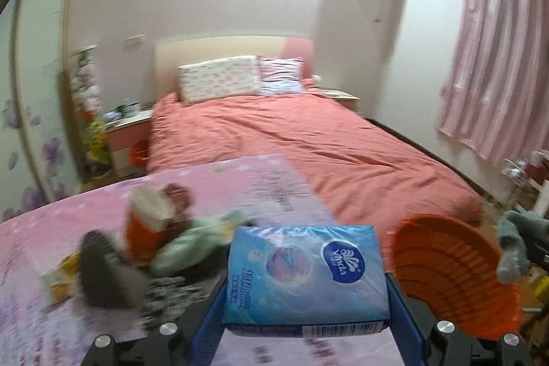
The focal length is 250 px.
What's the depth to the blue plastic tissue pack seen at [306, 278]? Maybe 0.106 metres.
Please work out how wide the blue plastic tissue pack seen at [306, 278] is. 0.071 metres
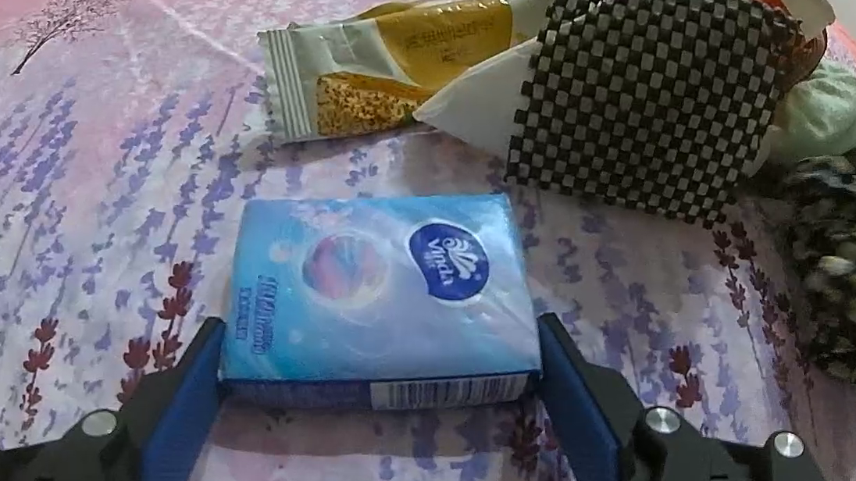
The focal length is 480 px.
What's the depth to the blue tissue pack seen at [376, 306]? Maybe 0.117 metres.
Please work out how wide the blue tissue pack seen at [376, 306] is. 0.078 metres
